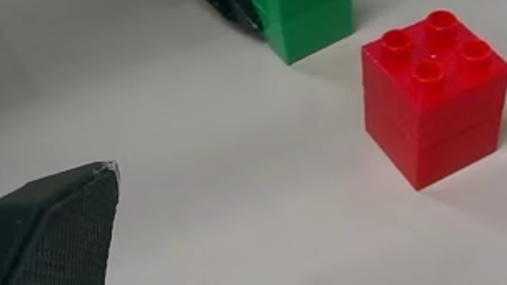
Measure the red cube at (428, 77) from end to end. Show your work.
True size ≈ 4.7 cm
Edges: (404, 29), (471, 164)
Size in pixels = sqrt((471 - 404)^2 + (164 - 29)^2) = 151 px
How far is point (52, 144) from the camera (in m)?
0.231
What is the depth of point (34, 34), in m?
0.277
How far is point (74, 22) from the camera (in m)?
0.279
